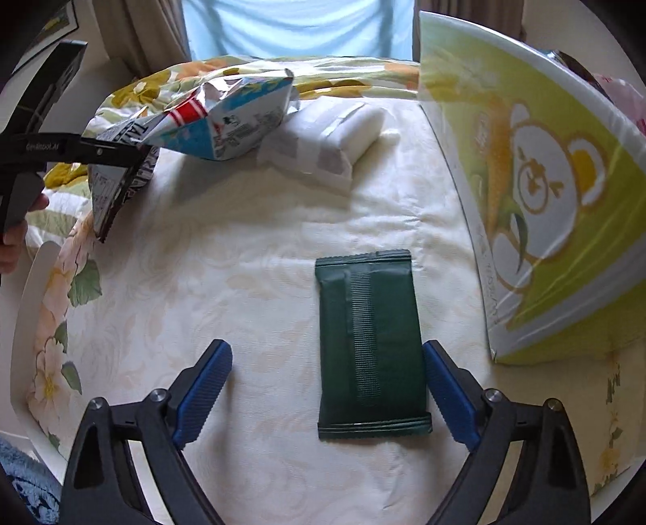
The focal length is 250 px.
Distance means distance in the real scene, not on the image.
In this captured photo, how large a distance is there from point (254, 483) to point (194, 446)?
0.041 metres

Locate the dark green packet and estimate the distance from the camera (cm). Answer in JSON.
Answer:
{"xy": [372, 347], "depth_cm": 11.6}

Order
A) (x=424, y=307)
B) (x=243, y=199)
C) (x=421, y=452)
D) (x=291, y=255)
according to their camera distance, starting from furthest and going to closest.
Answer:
(x=243, y=199)
(x=291, y=255)
(x=424, y=307)
(x=421, y=452)

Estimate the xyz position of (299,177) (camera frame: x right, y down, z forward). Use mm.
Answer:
(-18, -75, 178)

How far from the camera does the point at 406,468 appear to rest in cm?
9.5

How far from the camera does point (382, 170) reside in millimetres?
176

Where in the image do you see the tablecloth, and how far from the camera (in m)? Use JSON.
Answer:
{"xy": [242, 242], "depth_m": 0.158}

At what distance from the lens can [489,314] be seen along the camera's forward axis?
0.111 meters

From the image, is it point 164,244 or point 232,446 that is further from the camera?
point 164,244

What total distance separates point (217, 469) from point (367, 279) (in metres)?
0.140

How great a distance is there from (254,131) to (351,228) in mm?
106

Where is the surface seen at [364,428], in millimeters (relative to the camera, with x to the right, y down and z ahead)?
(19, 71, 99)

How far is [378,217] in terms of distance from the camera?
0.159 metres

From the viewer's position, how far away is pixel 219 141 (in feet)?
0.504

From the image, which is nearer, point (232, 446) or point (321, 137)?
point (232, 446)

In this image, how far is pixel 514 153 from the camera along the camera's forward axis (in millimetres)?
73

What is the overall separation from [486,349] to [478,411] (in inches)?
2.64

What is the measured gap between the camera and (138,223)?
17.5cm

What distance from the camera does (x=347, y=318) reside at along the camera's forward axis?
12.4 centimetres
